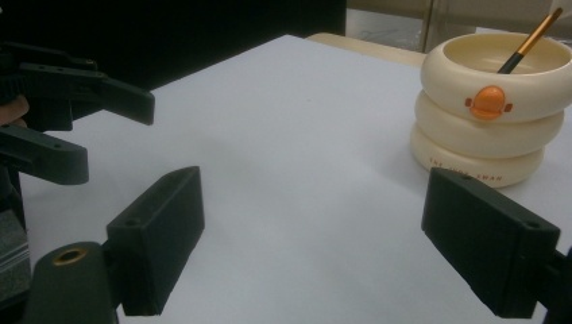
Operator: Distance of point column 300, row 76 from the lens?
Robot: It's about 45.4 cm away.
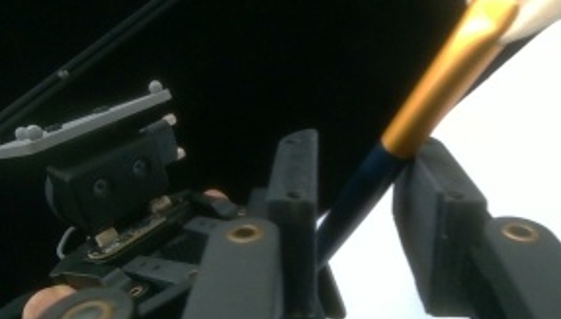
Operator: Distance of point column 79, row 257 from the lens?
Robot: It's about 19.1 cm away.
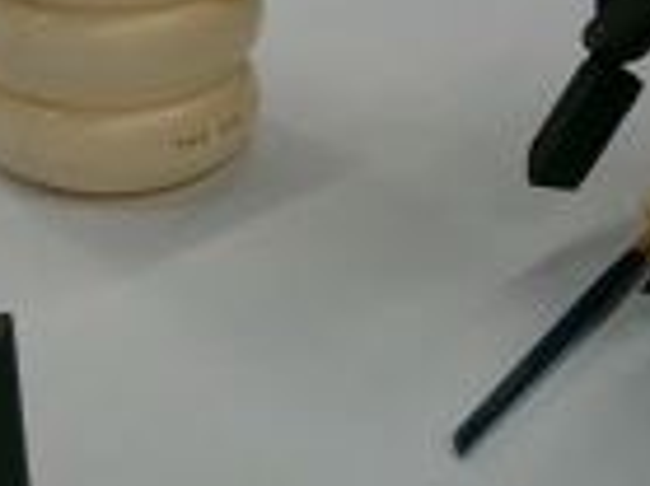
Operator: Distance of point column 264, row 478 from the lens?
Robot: It's about 24.4 cm away.
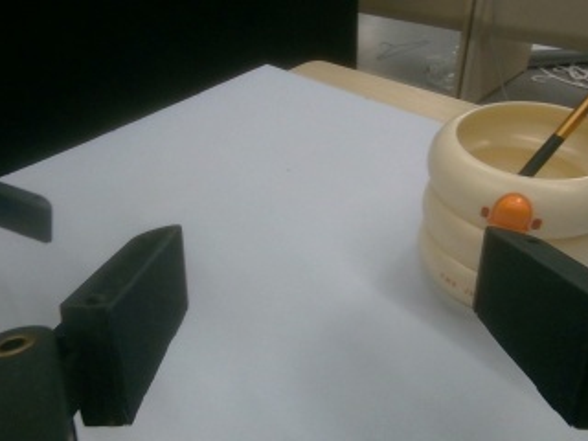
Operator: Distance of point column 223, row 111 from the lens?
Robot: It's about 49.6 cm away.
